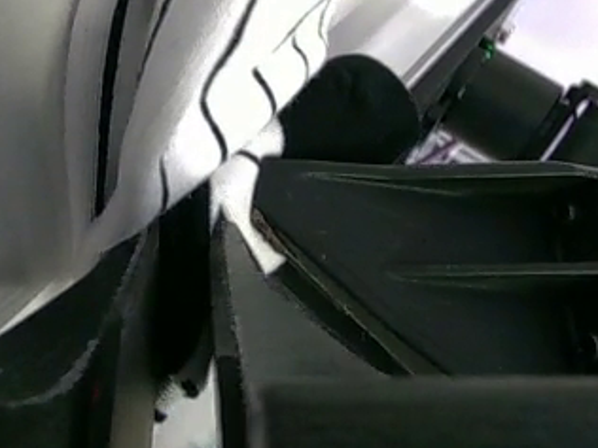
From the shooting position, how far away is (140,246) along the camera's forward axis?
121 mm

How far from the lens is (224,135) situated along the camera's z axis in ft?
0.41

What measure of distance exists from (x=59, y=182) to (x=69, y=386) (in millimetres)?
60

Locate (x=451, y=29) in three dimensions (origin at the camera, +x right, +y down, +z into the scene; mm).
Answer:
(85, -110, 417)

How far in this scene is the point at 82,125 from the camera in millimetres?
109

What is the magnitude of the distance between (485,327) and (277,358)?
0.09 metres

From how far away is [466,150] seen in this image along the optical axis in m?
0.49

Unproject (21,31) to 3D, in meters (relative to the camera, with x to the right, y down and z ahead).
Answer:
(-0.034, -0.023, 0.086)

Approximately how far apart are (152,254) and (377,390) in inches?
3.64

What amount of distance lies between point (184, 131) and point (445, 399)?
0.08 m

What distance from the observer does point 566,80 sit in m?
0.76

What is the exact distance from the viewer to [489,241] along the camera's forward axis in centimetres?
16.9

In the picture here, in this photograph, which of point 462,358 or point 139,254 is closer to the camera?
point 139,254

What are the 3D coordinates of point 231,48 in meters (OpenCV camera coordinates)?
(-0.010, -0.026, 0.106)

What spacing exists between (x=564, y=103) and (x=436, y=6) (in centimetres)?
15.5

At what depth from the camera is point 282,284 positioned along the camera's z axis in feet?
0.55

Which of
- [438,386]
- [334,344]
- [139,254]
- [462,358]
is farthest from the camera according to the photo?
[462,358]

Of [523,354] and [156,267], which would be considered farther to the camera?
[523,354]

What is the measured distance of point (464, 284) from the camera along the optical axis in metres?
0.16

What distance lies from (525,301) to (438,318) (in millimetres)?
22

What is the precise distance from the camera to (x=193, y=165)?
12.2cm

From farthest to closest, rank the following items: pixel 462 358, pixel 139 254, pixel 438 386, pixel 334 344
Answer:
pixel 462 358 → pixel 139 254 → pixel 334 344 → pixel 438 386

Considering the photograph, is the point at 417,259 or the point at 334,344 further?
the point at 417,259
